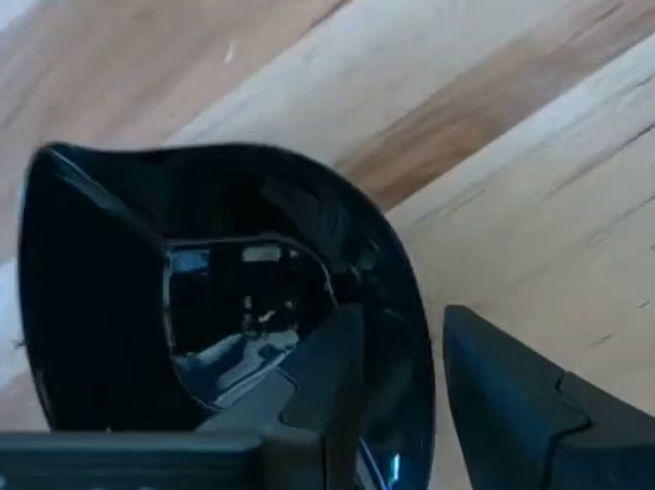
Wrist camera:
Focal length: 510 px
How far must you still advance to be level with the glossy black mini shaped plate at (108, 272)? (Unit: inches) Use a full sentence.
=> The forward distance from the fingertips along the gripper's pointing direction to the glossy black mini shaped plate at (108, 272) is 0.3in.
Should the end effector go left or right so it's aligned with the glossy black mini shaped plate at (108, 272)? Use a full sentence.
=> The glossy black mini shaped plate at (108, 272) is positioned to the gripper's left.
